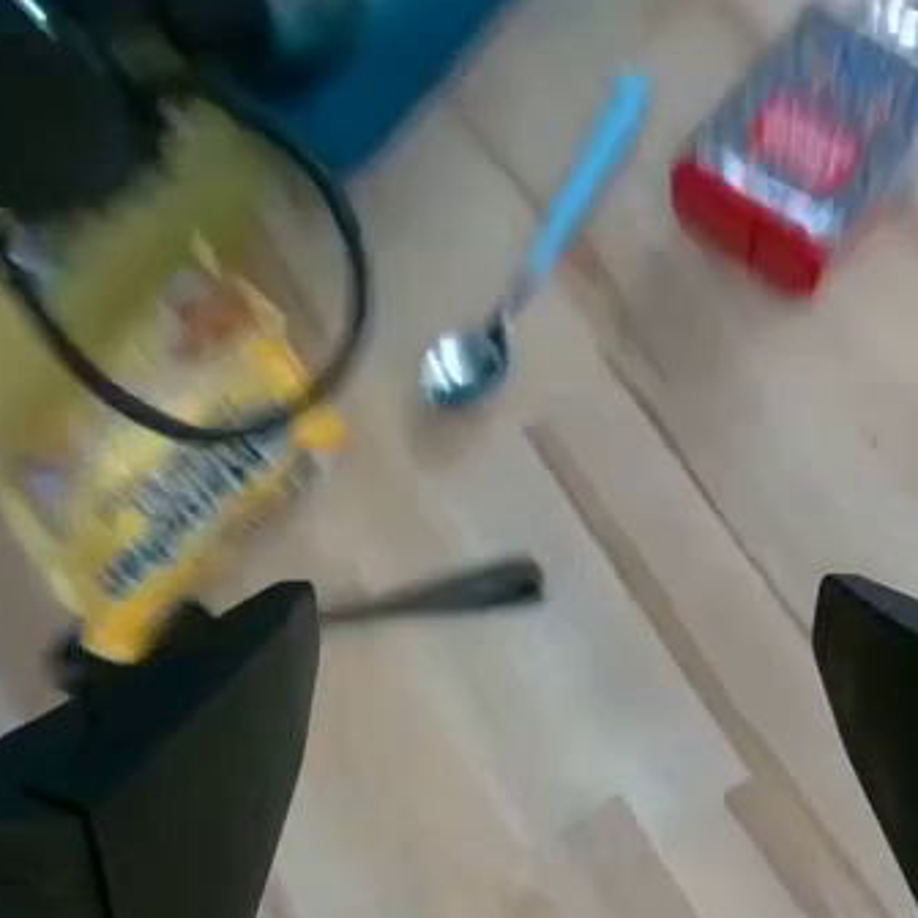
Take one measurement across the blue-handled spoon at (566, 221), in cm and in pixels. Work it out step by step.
Actual size ~ 15.5 cm
Edges: (438, 405), (650, 103)
Size in the image = sqrt((650 - 438)**2 + (405 - 103)**2) = 369 px
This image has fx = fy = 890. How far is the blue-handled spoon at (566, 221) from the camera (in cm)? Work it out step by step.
Depth = focal length * actual size / size in the image = 890 * 15.5 / 369 = 37.4 cm
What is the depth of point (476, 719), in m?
0.343
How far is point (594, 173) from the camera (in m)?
0.360
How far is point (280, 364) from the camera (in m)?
0.343
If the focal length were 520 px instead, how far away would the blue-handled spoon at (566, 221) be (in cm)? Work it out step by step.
Depth = focal length * actual size / size in the image = 520 * 15.5 / 369 = 21.8 cm
